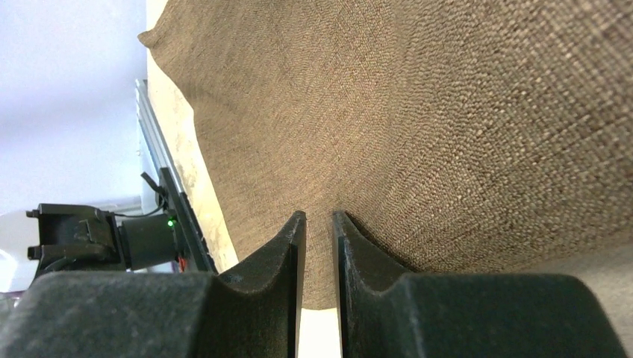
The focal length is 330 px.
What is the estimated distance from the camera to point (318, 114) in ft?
0.487

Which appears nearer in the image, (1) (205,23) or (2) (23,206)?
(1) (205,23)

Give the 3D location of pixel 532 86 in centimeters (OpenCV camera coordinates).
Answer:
(5.2, -2.4, 7.9)

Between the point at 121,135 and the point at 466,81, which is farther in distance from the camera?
the point at 121,135

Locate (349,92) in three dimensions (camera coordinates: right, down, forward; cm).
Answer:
(1.1, -3.7, 13.1)

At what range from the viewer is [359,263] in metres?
0.086

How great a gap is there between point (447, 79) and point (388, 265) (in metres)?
0.056

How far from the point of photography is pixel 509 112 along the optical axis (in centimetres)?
8.4

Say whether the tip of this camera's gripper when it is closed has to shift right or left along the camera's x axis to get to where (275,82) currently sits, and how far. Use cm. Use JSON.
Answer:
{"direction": "left", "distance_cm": 2.4}

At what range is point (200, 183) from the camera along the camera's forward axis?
1.127 feet

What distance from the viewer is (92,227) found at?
0.340 m

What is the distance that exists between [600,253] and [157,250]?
406 mm

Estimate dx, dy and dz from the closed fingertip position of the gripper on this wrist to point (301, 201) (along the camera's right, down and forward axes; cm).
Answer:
(-1.0, -0.7, 2.0)

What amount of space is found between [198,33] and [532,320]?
255 mm

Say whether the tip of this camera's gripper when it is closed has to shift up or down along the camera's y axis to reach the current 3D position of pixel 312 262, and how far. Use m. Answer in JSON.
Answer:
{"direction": "down", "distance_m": 0.025}

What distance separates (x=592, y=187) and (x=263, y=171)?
0.521 feet

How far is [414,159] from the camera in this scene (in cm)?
10.9

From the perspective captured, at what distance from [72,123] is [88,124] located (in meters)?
0.022

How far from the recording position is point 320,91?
0.475ft

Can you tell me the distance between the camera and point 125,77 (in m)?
0.531

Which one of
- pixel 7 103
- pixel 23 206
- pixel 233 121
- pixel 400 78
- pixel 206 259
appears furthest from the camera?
pixel 23 206

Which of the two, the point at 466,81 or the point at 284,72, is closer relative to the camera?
the point at 466,81

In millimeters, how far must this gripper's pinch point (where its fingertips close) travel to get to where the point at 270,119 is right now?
67

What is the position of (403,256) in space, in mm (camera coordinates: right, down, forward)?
(30, 27, 120)

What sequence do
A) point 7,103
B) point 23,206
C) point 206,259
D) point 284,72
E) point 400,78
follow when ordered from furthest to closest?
point 23,206
point 7,103
point 206,259
point 284,72
point 400,78

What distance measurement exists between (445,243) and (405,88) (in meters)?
0.053

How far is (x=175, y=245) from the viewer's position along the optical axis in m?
0.391
